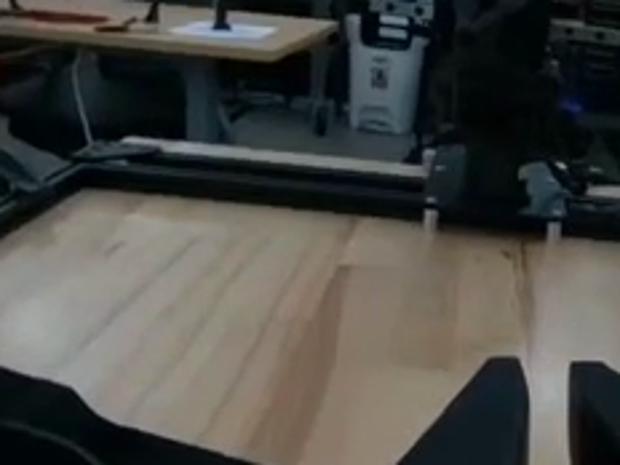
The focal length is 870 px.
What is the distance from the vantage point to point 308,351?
0.528 metres

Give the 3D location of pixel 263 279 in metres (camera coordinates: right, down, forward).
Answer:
(-0.031, 0.034, 0.638)

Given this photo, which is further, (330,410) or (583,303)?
(583,303)

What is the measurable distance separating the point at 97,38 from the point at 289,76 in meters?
1.733

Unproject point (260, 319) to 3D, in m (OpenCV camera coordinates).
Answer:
(-0.029, 0.056, 0.573)

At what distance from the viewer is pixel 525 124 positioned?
73.2 centimetres

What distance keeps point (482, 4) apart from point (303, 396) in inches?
10.97

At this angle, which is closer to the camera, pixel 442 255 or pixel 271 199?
pixel 442 255

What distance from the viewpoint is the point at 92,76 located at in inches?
118.67

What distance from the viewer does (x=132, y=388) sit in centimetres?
48.3

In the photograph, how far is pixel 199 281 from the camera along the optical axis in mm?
629

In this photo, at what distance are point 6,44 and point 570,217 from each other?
203.3cm

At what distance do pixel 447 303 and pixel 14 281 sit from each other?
29.0 cm

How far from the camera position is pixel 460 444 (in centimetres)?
7.8

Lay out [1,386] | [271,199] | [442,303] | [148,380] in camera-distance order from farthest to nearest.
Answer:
[271,199] → [442,303] → [148,380] → [1,386]

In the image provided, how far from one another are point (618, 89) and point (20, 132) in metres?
2.221

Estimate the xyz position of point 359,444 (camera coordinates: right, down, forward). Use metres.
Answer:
(0.026, 0.106, 0.432)

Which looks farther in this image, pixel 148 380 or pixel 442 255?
pixel 442 255

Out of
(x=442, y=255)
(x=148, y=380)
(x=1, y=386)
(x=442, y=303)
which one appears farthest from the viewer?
(x=442, y=255)

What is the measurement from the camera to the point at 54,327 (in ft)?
1.811

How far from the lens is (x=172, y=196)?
0.813 m

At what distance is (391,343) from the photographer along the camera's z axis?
1.781ft

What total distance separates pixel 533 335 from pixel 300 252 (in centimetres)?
20.7
